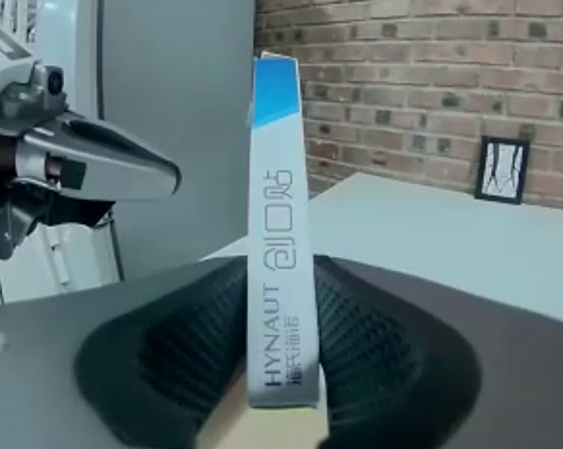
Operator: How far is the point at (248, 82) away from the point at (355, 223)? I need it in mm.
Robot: ~588 mm
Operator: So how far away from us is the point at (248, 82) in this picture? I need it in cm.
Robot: ~85.6 cm
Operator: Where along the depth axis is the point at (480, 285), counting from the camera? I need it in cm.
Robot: ~39.3 cm
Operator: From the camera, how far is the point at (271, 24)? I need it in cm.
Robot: ~80.4 cm
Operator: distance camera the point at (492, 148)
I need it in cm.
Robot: ~58.8 cm
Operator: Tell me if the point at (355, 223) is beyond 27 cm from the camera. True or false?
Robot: True
